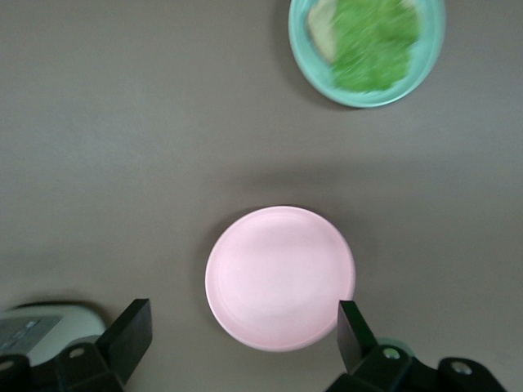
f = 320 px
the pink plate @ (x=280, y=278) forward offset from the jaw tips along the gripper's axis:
11 inches.
